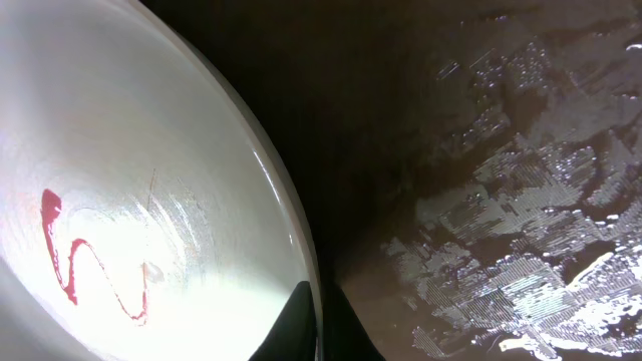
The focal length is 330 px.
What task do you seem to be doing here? Possibly cleaning a marked plate
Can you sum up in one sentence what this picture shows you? A close-up of a white, plate-like object with a red squiggly mark on a dark, shiny surface, with your dark gripper tips at the bottom.
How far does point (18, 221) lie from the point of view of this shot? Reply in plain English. Its depth is about 14.0 centimeters.
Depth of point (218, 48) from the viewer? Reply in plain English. 8.5 centimeters, roughly.
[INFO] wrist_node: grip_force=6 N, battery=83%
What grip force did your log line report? The log line reported a grip force of 6 N.
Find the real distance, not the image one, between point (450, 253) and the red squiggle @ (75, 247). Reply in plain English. It's about 14.8 centimeters.
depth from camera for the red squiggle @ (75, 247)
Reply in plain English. That's 13.7 centimeters.
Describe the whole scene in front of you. A smooth white object with a curved edge, like a plate, fills the left side of the view and has a wavy red mark on it. It rests on a dark brown surface with shiny, patchy reflections on the right. The dark tips of your gripper are visible at the bottom edge.
